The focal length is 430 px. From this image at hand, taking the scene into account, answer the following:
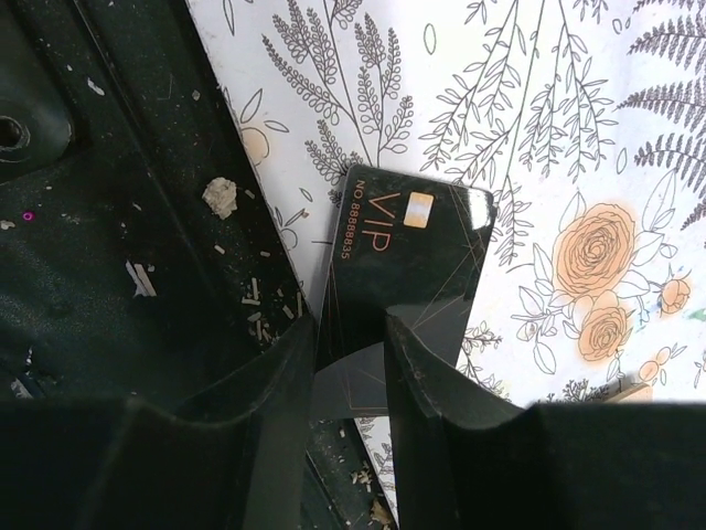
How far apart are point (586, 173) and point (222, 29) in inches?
5.18

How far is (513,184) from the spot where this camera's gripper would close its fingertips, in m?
0.08

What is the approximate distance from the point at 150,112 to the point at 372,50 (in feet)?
0.22

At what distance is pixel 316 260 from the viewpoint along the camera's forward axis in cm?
13.9

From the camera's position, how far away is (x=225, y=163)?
5.42 inches

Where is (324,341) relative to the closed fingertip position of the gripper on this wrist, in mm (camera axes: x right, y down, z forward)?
(-8, 5, -1)

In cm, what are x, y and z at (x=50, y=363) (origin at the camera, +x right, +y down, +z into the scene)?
(-9.1, 2.8, 12.8)

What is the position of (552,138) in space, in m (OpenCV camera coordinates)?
(0.069, -0.045, 0.149)

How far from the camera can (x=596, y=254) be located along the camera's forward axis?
0.17 m

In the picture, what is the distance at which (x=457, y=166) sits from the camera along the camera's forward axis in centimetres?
14.3

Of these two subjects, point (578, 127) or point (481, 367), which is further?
point (481, 367)

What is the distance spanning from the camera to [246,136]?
12.1cm

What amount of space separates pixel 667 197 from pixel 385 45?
0.438ft

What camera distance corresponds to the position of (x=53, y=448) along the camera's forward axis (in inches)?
1.21

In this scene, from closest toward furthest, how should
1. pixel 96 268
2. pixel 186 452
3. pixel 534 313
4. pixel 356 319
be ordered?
pixel 186 452, pixel 96 268, pixel 356 319, pixel 534 313

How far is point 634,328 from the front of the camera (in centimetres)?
19.4

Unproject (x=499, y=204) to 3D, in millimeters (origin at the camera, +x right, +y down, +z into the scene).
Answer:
(51, -23, 152)

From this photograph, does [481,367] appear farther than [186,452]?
Yes

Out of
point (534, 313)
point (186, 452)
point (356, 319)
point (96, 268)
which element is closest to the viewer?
point (186, 452)

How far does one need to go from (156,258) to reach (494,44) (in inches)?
4.83

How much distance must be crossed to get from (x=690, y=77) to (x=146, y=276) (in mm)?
202

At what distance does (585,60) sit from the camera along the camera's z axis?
0.469 feet

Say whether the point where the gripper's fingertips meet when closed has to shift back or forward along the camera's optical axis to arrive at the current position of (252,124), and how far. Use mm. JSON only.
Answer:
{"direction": "back", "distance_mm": 29}

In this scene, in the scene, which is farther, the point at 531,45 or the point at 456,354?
the point at 456,354

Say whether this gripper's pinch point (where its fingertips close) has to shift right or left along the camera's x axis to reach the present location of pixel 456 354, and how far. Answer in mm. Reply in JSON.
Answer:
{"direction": "right", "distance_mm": 41}

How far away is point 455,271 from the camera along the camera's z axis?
152 mm

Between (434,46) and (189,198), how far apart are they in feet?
0.29
